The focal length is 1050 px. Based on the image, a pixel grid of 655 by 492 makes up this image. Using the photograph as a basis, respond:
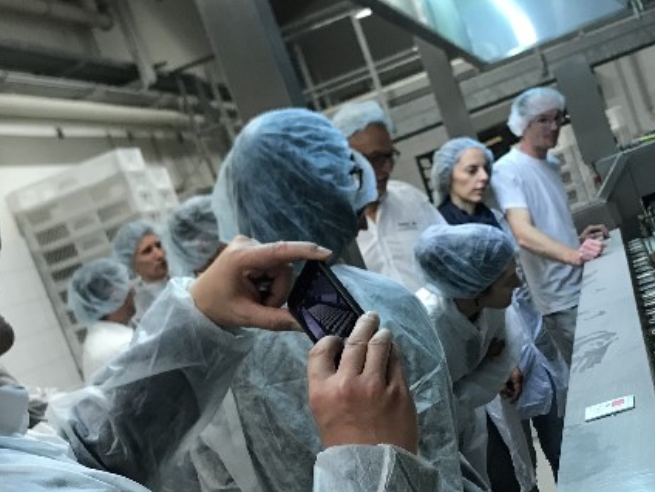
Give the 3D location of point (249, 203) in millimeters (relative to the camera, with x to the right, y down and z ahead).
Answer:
(-166, -90, 2311)

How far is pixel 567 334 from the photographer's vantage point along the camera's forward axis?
4.74 meters

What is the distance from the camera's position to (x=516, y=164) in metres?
4.90

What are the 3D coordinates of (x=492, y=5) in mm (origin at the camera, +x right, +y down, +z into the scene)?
(943, -1365, 5996)

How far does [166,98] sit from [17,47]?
8.92 feet

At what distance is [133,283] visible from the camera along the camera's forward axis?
5481 mm

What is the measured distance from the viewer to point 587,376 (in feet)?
6.30

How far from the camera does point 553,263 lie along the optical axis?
4707 millimetres

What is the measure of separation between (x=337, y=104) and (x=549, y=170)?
5757 mm

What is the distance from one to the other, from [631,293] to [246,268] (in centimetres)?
139

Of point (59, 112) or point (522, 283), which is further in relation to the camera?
point (59, 112)

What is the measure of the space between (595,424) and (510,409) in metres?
2.48

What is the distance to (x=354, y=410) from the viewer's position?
1.19 metres

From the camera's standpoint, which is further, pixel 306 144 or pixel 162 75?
pixel 162 75

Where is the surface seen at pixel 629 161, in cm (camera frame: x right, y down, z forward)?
(127, -36, 434)

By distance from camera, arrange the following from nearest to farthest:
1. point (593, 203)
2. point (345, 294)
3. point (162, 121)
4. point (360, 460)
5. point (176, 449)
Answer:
point (360, 460) → point (345, 294) → point (176, 449) → point (593, 203) → point (162, 121)

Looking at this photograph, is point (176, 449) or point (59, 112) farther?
point (59, 112)

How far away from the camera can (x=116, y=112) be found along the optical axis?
27.4 feet

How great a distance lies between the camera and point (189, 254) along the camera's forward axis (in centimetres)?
426

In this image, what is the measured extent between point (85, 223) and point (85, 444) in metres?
5.31

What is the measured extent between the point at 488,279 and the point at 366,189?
2.15ft

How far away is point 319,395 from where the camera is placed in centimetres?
121

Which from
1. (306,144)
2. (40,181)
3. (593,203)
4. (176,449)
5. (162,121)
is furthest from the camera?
(162,121)
